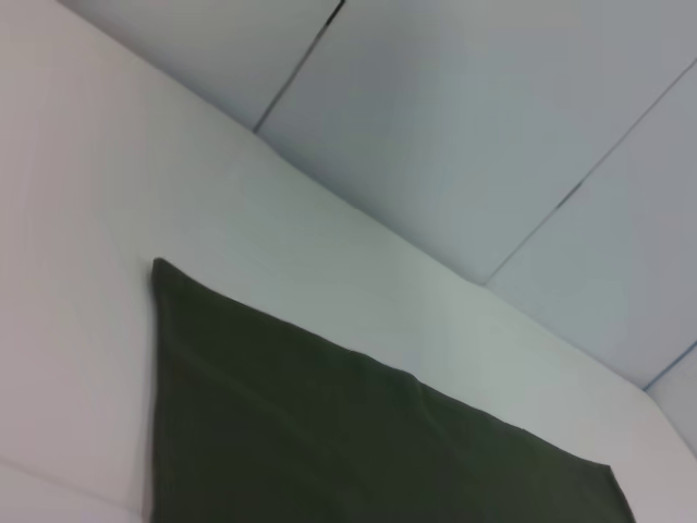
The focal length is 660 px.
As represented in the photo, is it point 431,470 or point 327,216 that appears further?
point 327,216

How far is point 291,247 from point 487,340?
11.11 inches

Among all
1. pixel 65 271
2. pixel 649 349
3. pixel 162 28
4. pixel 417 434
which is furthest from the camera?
pixel 649 349

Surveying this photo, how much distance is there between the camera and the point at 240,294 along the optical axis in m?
0.48

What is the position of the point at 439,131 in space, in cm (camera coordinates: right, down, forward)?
(11.9, -16.2, 80.6)

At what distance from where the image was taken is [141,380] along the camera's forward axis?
353 mm

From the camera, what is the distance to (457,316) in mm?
761

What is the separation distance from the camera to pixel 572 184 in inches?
34.06

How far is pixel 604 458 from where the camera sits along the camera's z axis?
717 millimetres

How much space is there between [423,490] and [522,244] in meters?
0.53

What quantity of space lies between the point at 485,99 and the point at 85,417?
62.1 cm

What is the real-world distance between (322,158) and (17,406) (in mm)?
563

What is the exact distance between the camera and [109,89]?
61.7 centimetres

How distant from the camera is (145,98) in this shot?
0.66m

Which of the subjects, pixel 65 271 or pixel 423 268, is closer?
pixel 65 271

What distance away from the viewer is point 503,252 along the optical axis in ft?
2.97

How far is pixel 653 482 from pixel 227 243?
0.57 meters

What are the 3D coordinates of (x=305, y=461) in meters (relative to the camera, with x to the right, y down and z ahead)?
(-0.020, 0.114, 0.384)

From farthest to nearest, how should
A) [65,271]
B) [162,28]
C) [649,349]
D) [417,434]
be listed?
[649,349], [162,28], [417,434], [65,271]

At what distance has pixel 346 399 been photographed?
46.1 cm

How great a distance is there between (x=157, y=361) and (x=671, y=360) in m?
0.92

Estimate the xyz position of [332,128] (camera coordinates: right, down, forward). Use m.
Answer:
(-0.010, -0.163, 0.789)

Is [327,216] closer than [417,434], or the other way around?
[417,434]
